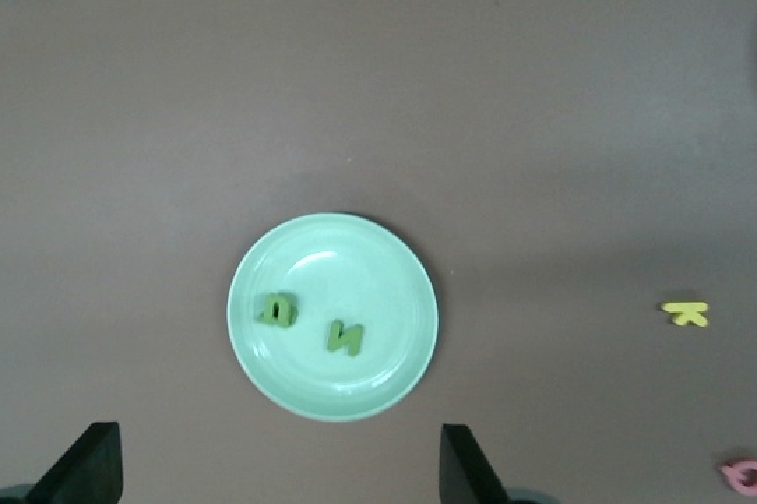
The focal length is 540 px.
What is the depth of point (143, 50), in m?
0.534
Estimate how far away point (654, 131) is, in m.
0.464
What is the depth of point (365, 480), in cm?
54.8
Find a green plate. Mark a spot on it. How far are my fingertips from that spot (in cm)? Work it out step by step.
Where the fingertips would meet: pixel (280, 454), depth ≈ 16.4 cm
Green plate: pixel (333, 265), depth ≈ 52.2 cm
Ahead = object depth - fingertip depth = 52.2 - 16.4 = 35.8 cm
Right of the fingertips ≈ 2.8 cm
Down from the fingertips ≈ -4.7 cm
Distance = √(ahead² + right² + down²) = √(35.8² + 2.8² + (-4.7)²) = 36.2 cm
